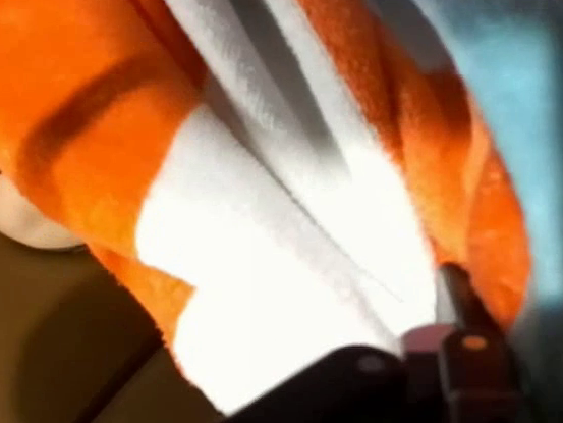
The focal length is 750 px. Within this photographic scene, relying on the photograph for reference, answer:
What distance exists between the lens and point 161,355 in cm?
81.3

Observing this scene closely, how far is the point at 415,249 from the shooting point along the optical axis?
0.167 metres

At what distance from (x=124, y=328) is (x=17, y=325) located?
0.111 meters

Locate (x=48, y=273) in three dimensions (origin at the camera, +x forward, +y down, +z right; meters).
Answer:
(0.894, 0.073, -0.268)

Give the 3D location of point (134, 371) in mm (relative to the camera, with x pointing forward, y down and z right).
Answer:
(800, 169, -153)

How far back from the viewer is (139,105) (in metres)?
0.188

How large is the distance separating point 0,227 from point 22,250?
0.037 metres

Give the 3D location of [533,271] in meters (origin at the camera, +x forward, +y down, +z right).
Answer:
(0.136, 0.011, 0.047)

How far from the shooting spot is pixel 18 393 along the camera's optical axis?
0.764m

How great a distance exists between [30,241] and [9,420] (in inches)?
9.08

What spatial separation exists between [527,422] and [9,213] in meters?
0.843

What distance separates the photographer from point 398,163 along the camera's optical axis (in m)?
0.166

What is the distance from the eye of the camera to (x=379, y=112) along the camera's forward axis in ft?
0.548

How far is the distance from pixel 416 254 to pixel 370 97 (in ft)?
0.121

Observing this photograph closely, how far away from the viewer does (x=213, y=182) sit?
0.596ft

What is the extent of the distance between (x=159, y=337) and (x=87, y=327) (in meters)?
0.079

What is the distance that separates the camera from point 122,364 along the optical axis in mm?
800

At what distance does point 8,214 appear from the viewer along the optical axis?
34.31 inches
